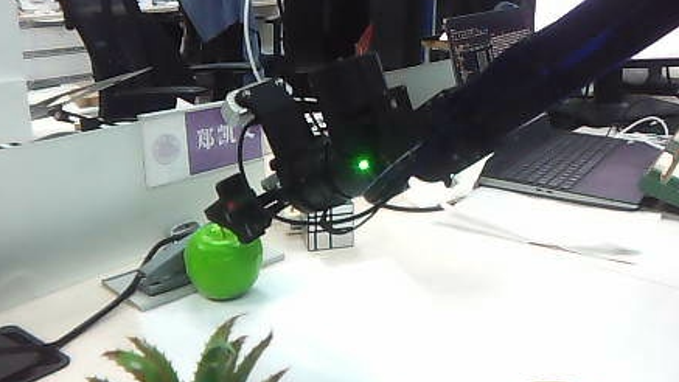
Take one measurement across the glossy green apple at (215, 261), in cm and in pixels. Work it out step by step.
Physical size ~ 7.7 cm
Edge pixels: (186, 251), (257, 277)
Size in the image = sqrt((257 - 186)**2 + (277 - 251)**2) = 76 px
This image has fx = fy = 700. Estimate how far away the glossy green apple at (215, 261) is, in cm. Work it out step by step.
Distance = focal length * physical size / size in the image = 700 * 7.7 / 76 = 70.9 cm
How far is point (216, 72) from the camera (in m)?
2.695
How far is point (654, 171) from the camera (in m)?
0.998
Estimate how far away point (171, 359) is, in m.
0.634
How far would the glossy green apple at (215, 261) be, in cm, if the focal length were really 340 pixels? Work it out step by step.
Distance = focal length * physical size / size in the image = 340 * 7.7 / 76 = 34.4 cm
